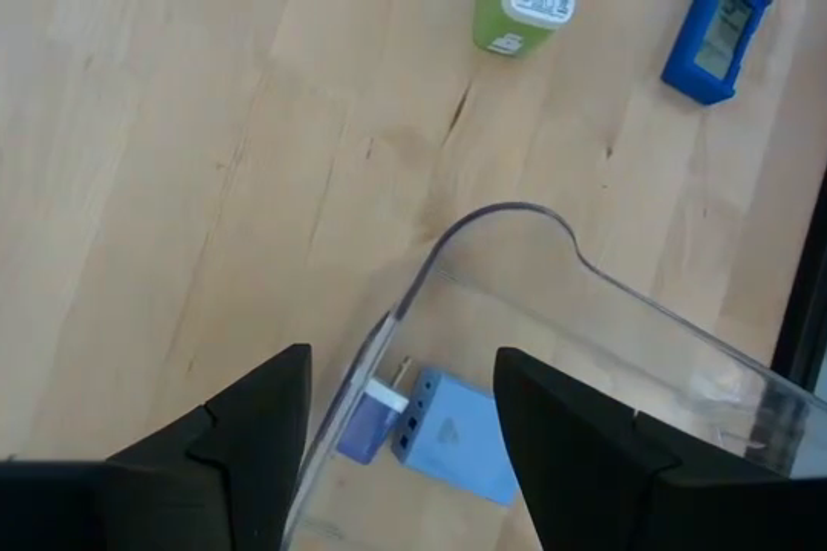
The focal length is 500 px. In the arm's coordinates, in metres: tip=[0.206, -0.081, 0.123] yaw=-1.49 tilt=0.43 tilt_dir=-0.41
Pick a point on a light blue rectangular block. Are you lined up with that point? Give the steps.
Light blue rectangular block: at (447, 444)
Going straight down, the gripper lands at: (319, 327)
Gap right in the picture ≈ 0.053 m
Gap up in the picture ≈ -0.050 m
Picture right, in the arm's axes = (cos(yaw), sin(yaw)) = (cos(-1.49), sin(-1.49)) = (0.081, -0.997)
Picture up, in the arm's axes = (-sin(yaw), cos(yaw)) = (0.997, 0.081)
Move = gap right × picture right + gap up × picture up = 0.053 × (0.081, -0.997) + (-0.050) × (0.997, 0.081) = (-0.046, -0.057) m
Goal = tip + move = (0.206, -0.081) + (-0.046, -0.057) = (0.160, -0.138) m
Distance to move = √((-0.046)² + (-0.057)²) = 0.073 m
Lined up (within 0.02 m)? 0.073 ≥ 0.02, so no
